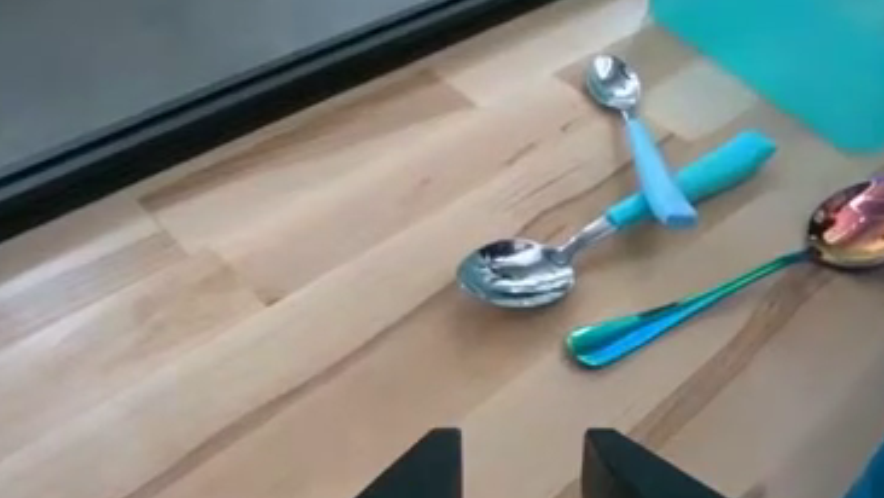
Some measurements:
Prompt: lateral offset of the iridescent spoon near (870, 226) from the end effector's fingertips. [inches] Answer in a sentence.
Response: I'd say 6.9 inches right.

Prompt: remaining end effector advance to the iridescent spoon near (870, 226) (inches)? Tell me briefly.
Response: 9.6 inches.

